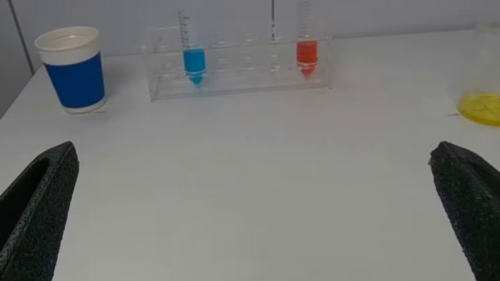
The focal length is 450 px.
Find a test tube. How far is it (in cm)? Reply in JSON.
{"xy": [194, 53], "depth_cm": 58.9}
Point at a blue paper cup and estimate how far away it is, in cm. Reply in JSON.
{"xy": [61, 56], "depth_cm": 54.4}
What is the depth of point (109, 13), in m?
0.725
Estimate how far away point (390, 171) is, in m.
0.443
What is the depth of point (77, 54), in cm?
54.8
